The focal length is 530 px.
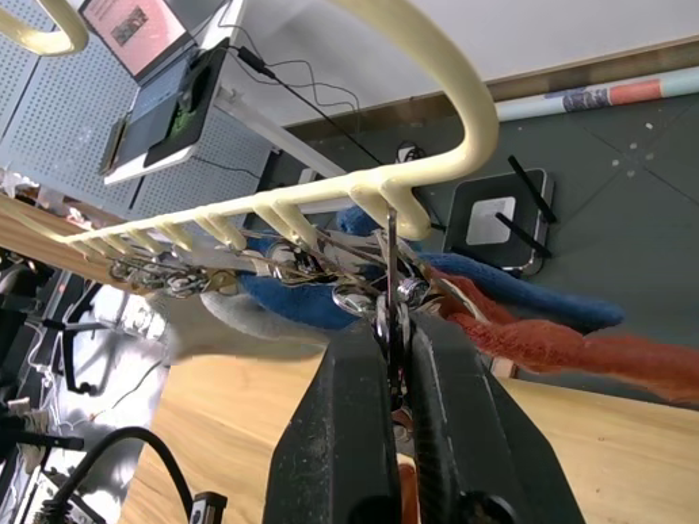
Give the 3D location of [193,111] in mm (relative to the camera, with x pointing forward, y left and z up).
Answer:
(1179, 348, 334)

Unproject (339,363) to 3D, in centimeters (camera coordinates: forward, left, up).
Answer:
(7.7, 0.1, -1.5)

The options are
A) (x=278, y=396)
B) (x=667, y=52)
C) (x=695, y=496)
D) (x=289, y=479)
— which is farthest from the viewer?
(x=667, y=52)

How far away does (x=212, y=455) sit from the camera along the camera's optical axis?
56.1cm

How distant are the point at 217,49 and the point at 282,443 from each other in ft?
4.19

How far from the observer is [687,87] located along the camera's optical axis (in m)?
1.06

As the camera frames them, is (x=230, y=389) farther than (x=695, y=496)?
Yes

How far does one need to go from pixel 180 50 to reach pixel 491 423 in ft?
4.90

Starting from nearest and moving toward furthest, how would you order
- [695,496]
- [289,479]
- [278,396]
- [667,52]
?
[289,479] → [695,496] → [278,396] → [667,52]

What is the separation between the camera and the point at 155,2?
4.295ft

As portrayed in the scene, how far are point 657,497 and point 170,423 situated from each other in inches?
21.57

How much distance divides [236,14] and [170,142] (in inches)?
12.98

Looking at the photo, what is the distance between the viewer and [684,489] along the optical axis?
0.27 m

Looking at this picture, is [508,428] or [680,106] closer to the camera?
[508,428]

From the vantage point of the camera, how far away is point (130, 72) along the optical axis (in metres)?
1.48

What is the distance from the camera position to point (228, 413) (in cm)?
57.2

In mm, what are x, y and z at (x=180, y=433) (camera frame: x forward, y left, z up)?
(624, 202, -206)

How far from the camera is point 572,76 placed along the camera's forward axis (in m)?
1.23

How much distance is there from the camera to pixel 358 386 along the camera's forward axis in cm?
7.3

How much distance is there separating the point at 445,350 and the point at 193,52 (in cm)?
142.2

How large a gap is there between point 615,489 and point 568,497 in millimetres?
278

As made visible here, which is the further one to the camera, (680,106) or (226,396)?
(680,106)

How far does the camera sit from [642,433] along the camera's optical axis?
29.1cm
